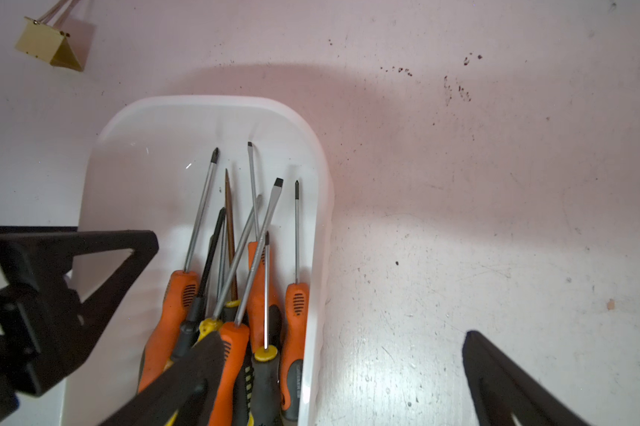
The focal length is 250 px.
the orange screwdriver at <182, 285> left/right of gripper ... left
measured depth of the orange screwdriver at <182, 285> ... 198mm
